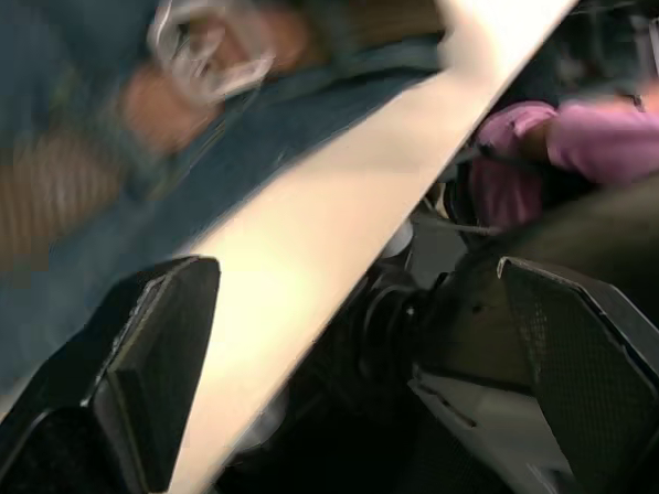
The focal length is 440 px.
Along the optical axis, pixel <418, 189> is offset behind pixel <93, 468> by 254 mm.
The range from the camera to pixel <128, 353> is 61 mm.
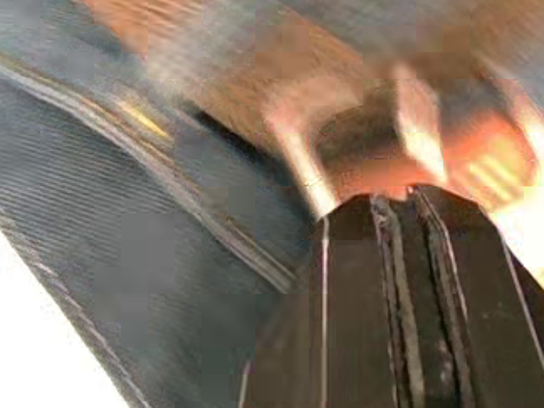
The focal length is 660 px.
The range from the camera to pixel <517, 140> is 110 mm.
